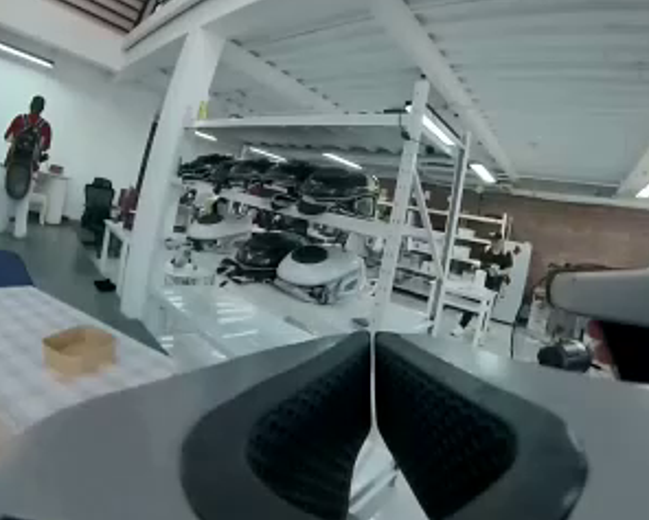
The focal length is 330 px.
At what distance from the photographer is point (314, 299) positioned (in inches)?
60.31

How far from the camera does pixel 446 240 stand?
1.624 meters

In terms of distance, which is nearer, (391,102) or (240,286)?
(240,286)

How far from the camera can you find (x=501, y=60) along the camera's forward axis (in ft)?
6.698

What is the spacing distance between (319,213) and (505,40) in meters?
1.921

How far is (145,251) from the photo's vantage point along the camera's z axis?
7.993 feet

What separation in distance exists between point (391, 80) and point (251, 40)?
4.942 ft

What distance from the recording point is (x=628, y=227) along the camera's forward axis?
4402mm

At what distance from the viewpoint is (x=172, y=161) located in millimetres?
2289

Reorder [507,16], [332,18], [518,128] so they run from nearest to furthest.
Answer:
1. [507,16]
2. [332,18]
3. [518,128]

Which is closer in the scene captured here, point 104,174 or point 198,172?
point 198,172

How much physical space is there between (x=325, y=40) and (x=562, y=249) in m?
5.344

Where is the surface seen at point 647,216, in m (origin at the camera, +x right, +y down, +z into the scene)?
(5.538, -0.429, 4.179)

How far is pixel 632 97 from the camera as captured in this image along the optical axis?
1873 mm

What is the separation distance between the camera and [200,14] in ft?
7.223

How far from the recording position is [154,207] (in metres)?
2.377

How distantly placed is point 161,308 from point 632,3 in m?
3.682

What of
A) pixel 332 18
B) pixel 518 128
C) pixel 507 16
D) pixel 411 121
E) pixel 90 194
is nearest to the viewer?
pixel 411 121

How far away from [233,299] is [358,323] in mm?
1537

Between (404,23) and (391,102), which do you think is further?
(391,102)

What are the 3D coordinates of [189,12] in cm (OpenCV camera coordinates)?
(-129.9, -214.5, 236.0)

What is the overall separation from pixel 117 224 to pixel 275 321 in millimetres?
2436

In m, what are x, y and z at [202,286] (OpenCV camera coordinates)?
(-1.002, 0.238, 2.748)
